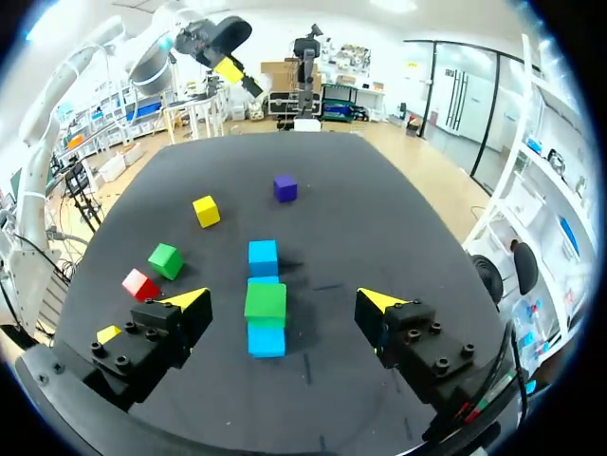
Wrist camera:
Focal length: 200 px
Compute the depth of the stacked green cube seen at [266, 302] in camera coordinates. Approx. 14.1cm.
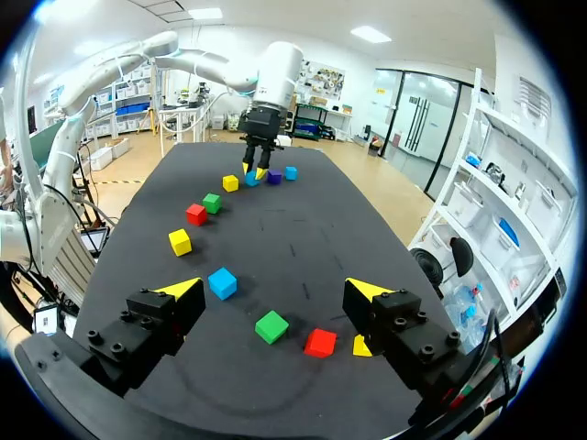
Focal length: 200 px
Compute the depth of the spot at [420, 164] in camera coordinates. Approx. 295.1cm.
